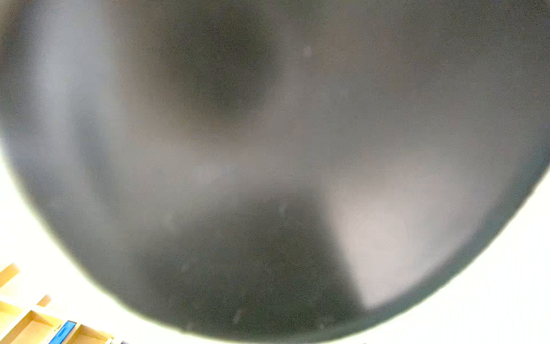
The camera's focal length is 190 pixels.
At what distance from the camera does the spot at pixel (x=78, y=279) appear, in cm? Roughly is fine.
Approx. 8 centimeters.

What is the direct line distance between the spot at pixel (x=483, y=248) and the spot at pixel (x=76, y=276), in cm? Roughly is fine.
Approx. 17 centimeters.

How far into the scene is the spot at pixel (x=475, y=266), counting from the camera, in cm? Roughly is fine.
Approx. 9 centimeters.

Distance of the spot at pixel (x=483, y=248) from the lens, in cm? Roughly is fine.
Approx. 8 centimeters.

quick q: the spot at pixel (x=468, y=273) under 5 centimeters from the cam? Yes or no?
No.

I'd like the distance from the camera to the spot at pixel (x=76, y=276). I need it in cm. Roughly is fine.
Approx. 8 centimeters.

